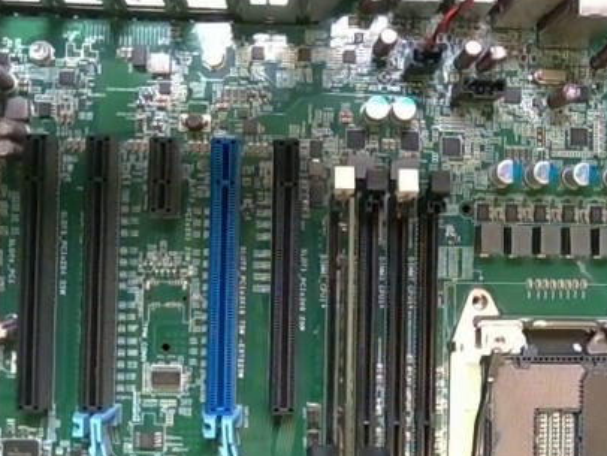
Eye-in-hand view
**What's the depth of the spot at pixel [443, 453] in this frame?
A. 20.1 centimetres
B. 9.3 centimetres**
A.

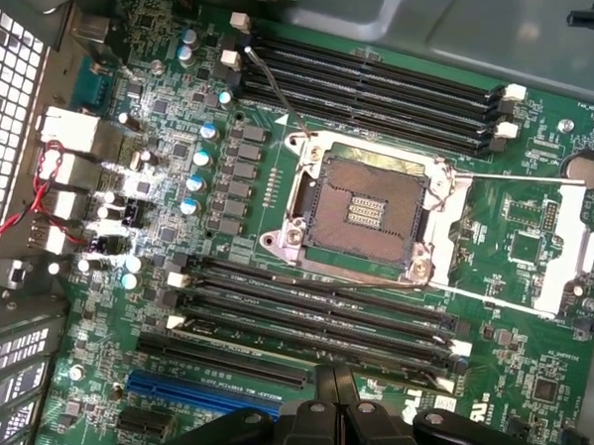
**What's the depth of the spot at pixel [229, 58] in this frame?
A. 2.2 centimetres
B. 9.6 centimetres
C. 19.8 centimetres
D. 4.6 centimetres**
C.

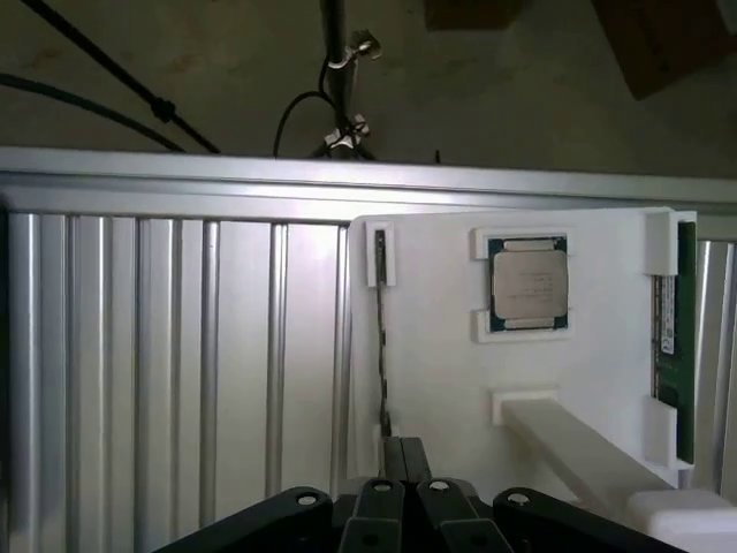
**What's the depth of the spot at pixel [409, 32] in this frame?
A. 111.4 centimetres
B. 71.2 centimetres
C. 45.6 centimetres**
A.

